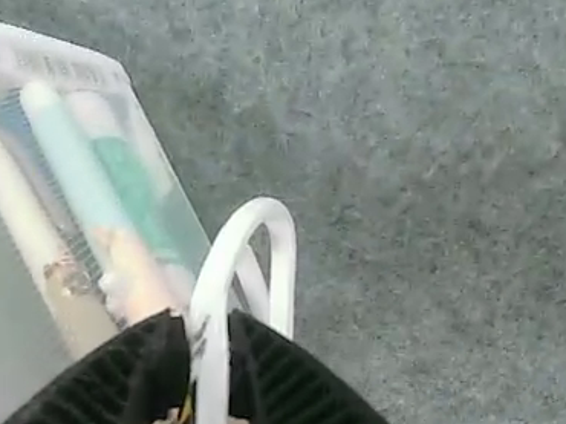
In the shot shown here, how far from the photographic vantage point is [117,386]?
10.8 centimetres

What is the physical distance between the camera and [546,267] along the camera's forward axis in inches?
9.63

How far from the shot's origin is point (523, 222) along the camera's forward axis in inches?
9.48

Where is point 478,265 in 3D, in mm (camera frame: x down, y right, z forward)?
(19, 67, 244)

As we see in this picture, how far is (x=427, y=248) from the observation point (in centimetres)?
24.3

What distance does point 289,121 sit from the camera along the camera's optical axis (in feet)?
0.763

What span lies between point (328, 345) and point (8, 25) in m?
0.154

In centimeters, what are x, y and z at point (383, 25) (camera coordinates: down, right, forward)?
(-5.9, 3.2, 22.6)

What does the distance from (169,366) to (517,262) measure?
158mm

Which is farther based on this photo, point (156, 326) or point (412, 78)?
point (412, 78)

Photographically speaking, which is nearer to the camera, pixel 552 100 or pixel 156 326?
pixel 156 326

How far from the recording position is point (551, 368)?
0.254 m

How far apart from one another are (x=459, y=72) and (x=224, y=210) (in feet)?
0.292

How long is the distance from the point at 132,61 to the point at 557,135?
0.141 metres

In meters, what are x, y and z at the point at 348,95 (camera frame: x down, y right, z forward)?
(-0.038, 0.021, 0.230)

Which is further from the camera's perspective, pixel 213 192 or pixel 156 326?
pixel 213 192

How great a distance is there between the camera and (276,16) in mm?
225

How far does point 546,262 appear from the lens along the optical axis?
24.4 centimetres

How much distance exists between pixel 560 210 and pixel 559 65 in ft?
0.157

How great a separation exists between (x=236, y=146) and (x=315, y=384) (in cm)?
13.3

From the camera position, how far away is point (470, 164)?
23.6 centimetres
